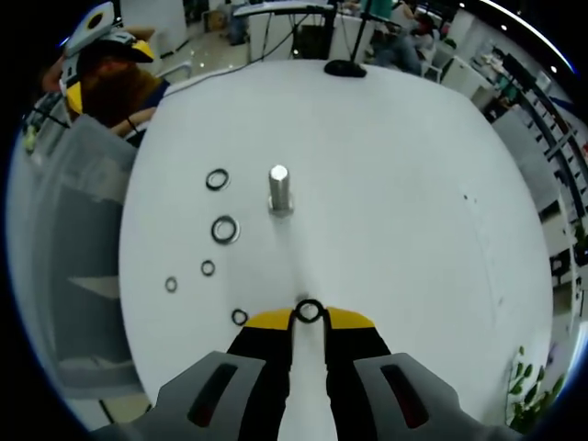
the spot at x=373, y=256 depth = 22 centimetres
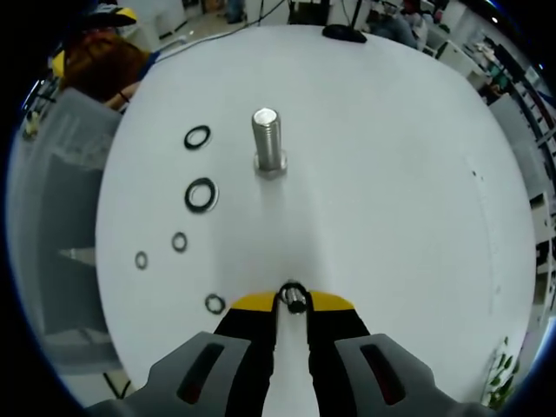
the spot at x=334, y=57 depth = 23 centimetres
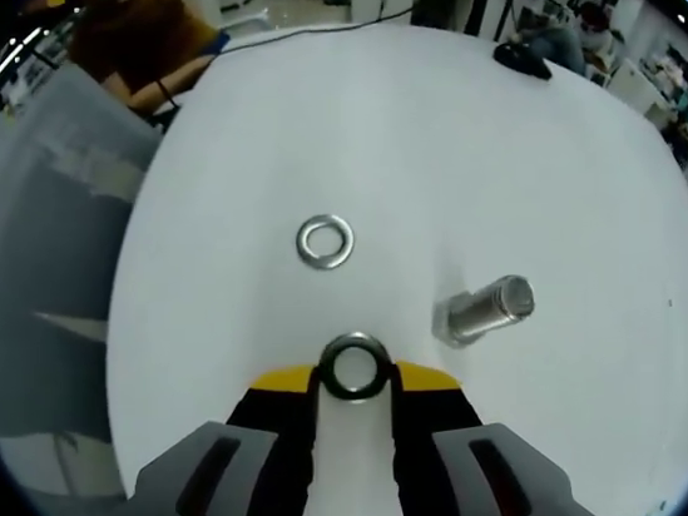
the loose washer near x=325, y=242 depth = 16 centimetres
